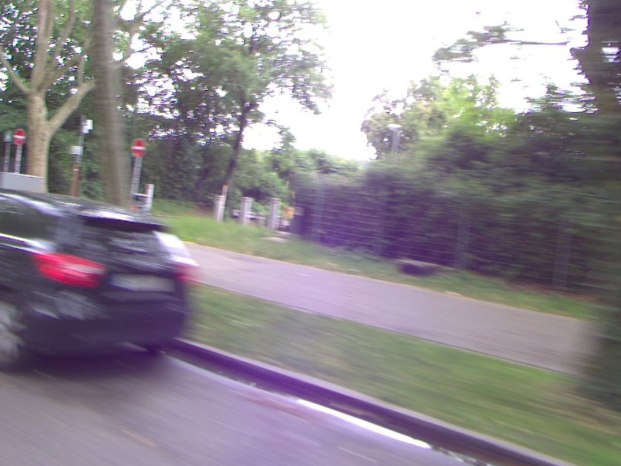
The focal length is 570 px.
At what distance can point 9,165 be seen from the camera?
80.4ft

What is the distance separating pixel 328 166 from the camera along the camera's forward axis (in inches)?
1593

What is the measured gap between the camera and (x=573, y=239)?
1408cm

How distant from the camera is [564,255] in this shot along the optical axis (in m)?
13.8

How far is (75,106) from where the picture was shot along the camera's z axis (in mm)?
23961

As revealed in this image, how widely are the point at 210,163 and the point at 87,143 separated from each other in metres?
7.92

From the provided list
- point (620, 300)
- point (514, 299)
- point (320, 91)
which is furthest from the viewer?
point (320, 91)

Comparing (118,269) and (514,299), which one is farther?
(514,299)

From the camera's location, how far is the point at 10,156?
2572cm

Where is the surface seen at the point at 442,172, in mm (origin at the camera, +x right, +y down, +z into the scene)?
(4221, -1848, 17965)

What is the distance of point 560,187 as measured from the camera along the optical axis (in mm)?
13615

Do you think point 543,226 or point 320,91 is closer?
point 543,226

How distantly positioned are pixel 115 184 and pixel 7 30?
33470 millimetres

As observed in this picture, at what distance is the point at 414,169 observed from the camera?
60.9 ft

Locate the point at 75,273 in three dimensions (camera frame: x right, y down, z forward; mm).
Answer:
(-1859, 308, 4597)

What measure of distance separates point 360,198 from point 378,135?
1122 inches

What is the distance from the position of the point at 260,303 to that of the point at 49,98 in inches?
899

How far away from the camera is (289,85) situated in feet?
92.7

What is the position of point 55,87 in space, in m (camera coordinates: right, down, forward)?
(-12.30, -6.77, 27.75)

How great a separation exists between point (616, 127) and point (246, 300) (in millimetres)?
5810

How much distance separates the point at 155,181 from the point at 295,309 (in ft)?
75.1

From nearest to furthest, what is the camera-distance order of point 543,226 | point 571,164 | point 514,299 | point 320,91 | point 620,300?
point 620,300
point 514,299
point 543,226
point 571,164
point 320,91

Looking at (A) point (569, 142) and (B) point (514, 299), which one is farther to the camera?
(A) point (569, 142)
